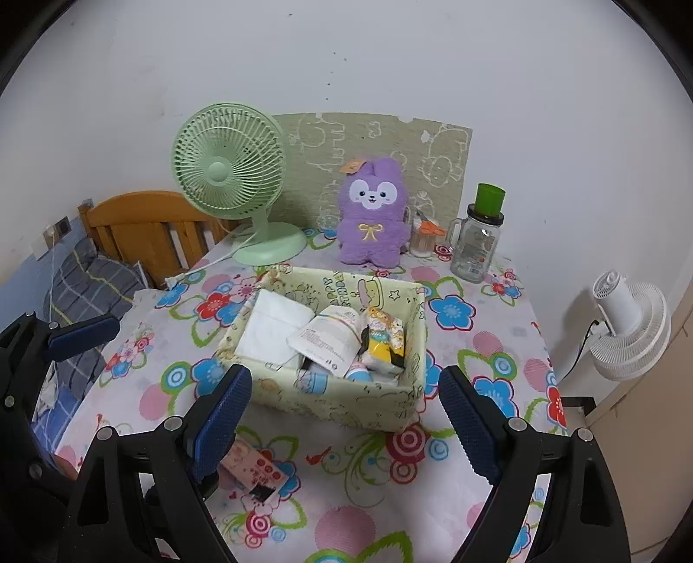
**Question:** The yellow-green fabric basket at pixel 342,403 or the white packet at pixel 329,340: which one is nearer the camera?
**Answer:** the yellow-green fabric basket

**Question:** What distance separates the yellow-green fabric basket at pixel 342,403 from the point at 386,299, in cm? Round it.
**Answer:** 15 centimetres

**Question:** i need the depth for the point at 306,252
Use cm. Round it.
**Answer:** 57 centimetres

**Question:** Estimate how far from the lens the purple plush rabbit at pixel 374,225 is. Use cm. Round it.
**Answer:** 48 centimetres

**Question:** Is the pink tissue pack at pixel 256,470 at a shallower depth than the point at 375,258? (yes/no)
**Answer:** yes

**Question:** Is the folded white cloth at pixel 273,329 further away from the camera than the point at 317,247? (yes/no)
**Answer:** no

